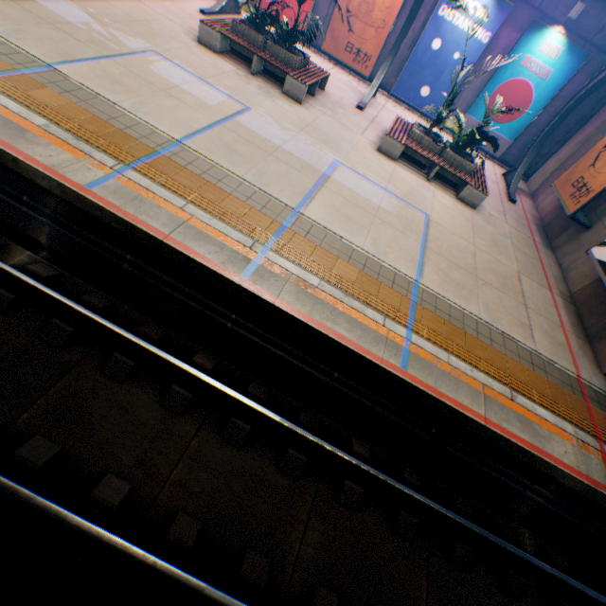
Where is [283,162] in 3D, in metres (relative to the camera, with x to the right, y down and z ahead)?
(-0.48, -3.48, 7.51)

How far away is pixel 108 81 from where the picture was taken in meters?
6.72

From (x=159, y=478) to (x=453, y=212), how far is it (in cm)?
1013

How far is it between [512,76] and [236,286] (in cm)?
1584

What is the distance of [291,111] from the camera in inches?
376

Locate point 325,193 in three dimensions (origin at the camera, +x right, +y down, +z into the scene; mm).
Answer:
(541, -2659, 7367)

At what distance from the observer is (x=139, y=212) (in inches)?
194

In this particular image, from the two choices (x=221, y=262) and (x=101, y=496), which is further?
(x=221, y=262)

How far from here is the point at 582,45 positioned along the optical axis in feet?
38.6

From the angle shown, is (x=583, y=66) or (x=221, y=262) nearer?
(x=221, y=262)

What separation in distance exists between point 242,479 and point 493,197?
13238 mm

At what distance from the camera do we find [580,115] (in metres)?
13.0

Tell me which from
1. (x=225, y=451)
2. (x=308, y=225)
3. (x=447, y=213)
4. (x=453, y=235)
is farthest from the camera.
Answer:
(x=447, y=213)

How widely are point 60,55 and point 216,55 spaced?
16.3ft

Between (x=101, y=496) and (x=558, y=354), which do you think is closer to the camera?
(x=101, y=496)

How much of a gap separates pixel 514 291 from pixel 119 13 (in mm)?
13934

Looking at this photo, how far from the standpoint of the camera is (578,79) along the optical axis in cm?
1237

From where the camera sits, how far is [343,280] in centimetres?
576

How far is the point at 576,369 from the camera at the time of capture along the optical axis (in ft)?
22.7

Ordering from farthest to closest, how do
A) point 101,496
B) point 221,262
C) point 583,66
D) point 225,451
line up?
point 583,66 > point 221,262 > point 225,451 > point 101,496

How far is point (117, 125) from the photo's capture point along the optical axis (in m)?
6.00

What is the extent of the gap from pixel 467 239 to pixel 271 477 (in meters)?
8.15

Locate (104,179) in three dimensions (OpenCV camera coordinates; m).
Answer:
(-3.31, -2.06, 5.06)
